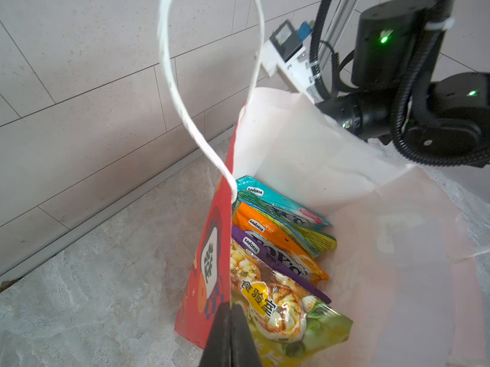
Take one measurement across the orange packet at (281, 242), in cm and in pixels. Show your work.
True size: about 3.5 cm
Opposite edges: (272, 255), (288, 234)
Apparent size = sqrt((288 - 272)^2 + (255 - 234)^2) = 26 px
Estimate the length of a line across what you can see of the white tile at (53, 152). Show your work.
True size: about 11.7 cm
Opposite edges: (37, 112), (67, 187)
Apparent size = sqrt((67 - 37)^2 + (187 - 112)^2) = 81 px
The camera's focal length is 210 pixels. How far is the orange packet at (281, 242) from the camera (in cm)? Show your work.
Depth = focal length * true size / apparent size = 210 * 3.5 / 26 = 28.3 cm
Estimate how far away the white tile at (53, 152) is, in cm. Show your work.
Depth = focal length * true size / apparent size = 210 * 11.7 / 81 = 30.3 cm
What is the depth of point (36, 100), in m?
0.241
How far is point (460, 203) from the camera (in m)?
0.508
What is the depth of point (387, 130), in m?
0.236
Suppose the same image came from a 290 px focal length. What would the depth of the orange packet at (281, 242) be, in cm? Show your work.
Depth = focal length * true size / apparent size = 290 * 3.5 / 26 = 39.0 cm
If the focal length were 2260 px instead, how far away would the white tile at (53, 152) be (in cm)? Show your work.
Depth = focal length * true size / apparent size = 2260 * 11.7 / 81 = 326.4 cm
